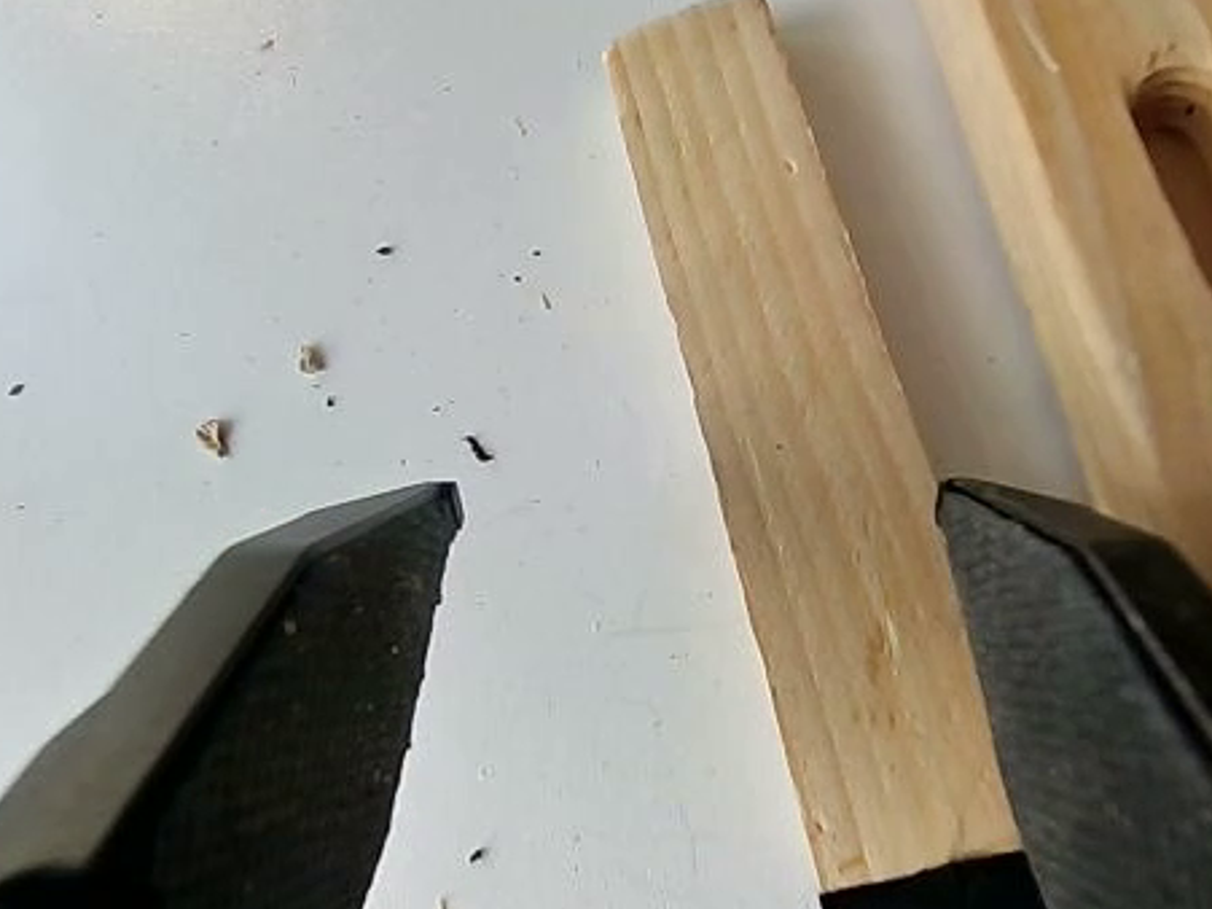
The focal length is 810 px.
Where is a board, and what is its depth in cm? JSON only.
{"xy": [823, 477], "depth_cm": 10.7}
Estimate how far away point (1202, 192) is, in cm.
9.8
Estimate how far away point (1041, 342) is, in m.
0.105
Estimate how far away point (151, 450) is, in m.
0.132
